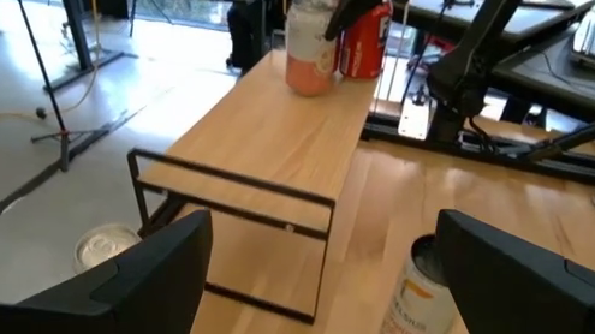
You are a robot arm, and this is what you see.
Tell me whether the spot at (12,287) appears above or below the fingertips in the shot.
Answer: below
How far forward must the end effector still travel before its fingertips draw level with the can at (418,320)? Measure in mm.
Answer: 159
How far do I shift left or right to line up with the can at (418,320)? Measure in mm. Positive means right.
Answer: 100
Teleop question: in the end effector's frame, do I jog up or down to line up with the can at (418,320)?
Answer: down
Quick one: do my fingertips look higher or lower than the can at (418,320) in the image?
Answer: higher
